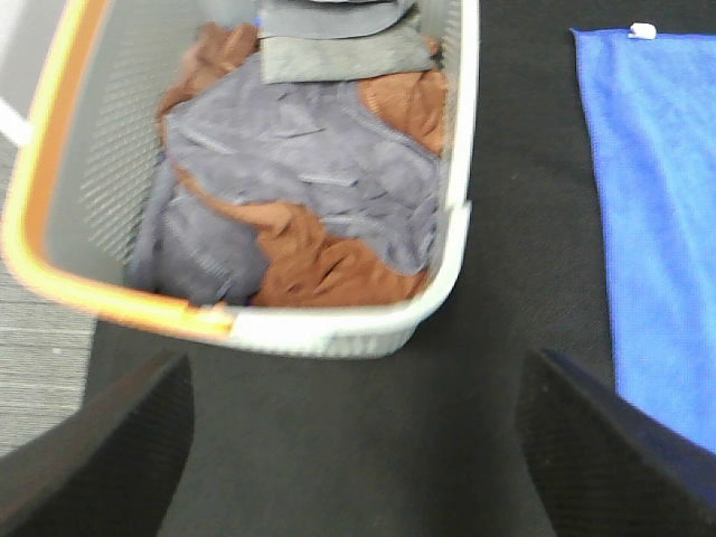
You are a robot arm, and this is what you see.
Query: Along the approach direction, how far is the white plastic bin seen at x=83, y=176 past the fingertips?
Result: 27.3 cm
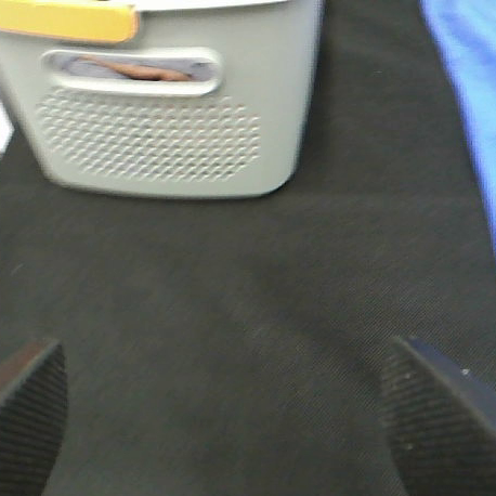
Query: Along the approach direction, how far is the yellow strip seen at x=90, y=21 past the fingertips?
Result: 25.0 cm
